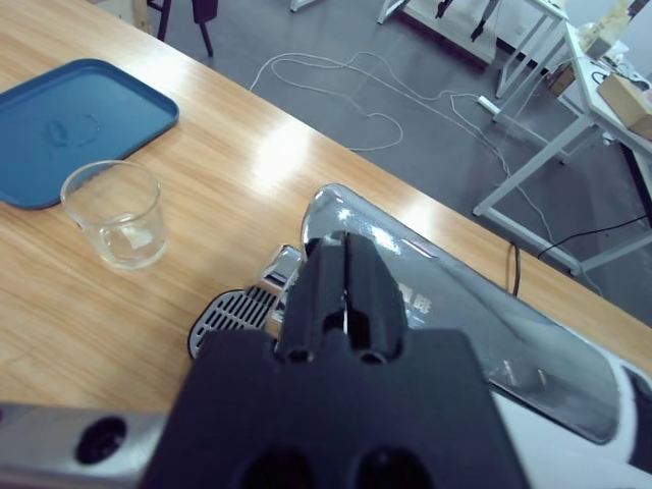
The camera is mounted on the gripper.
depth to pixel (207,162) = 41 cm
3D dist pixel (207,162) to the blue tray @ (76,127) = 16 cm
estimated 3D distance, pixel (525,25) to pixel (137,89) = 442 cm
pixel (137,89) vs pixel (485,95) nearer = Pixel (137,89)
